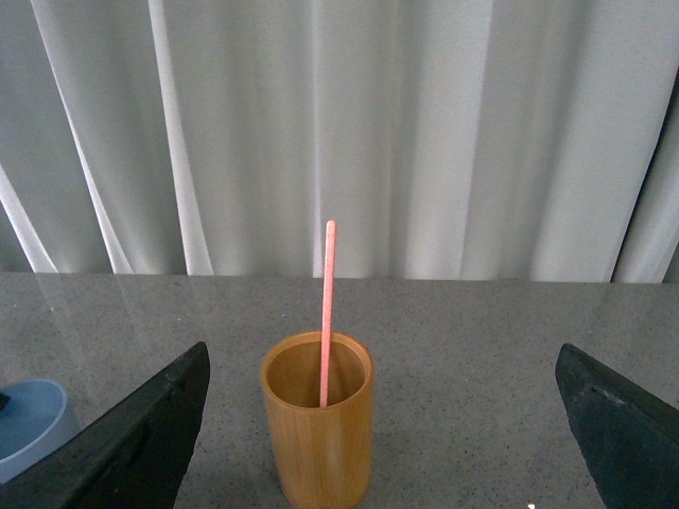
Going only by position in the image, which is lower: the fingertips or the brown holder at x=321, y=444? The brown holder at x=321, y=444.
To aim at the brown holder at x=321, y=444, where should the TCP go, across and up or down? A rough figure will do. Left by 21 mm and down by 190 mm.
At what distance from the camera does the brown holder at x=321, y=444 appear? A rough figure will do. 294 mm.
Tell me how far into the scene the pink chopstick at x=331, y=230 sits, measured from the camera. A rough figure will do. 330 mm.
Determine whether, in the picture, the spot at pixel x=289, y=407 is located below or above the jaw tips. Below.
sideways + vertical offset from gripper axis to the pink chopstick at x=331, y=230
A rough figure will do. Left by 15 mm and down by 76 mm.
